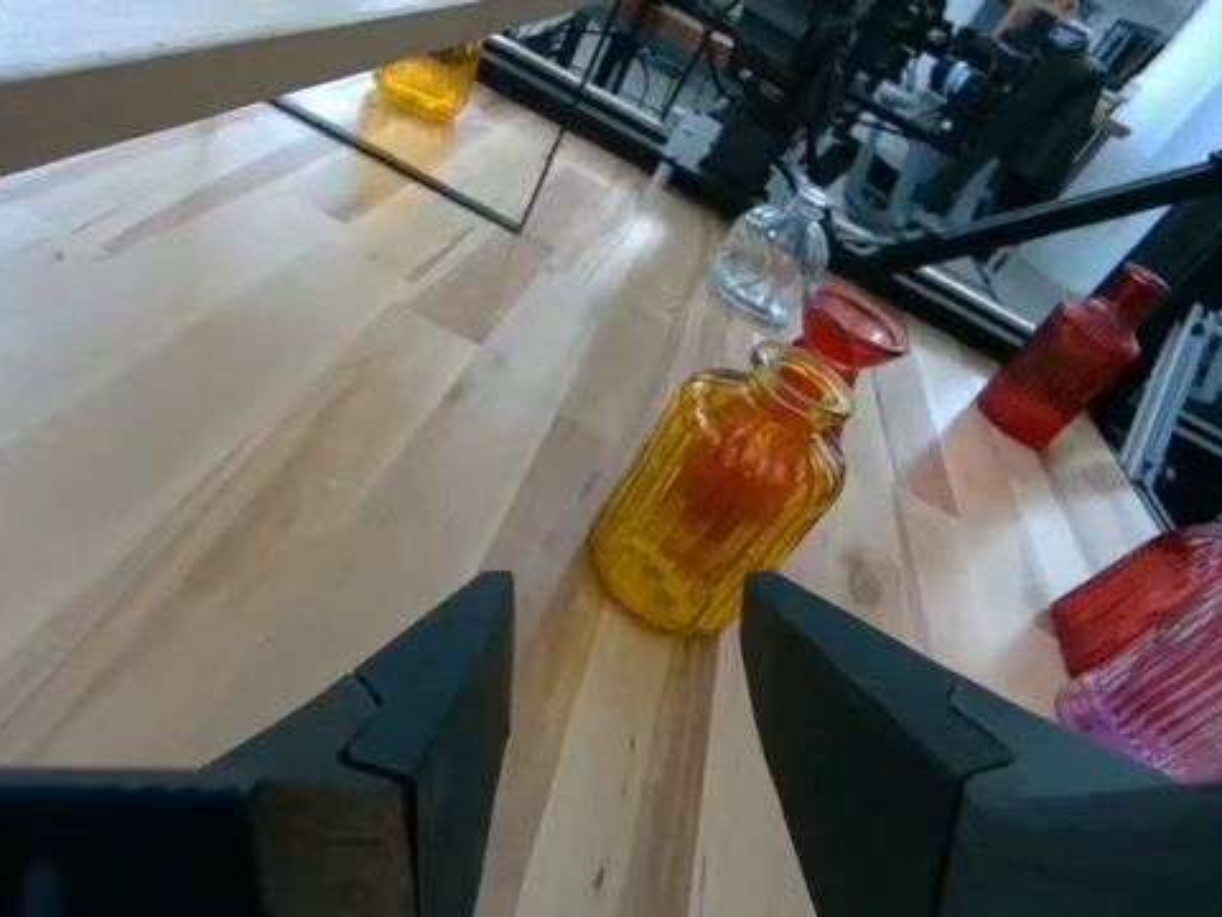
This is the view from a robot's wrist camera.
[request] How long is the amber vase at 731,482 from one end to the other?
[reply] around 100 mm
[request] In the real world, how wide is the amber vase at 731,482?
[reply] around 58 mm
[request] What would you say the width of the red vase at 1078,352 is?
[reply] around 57 mm
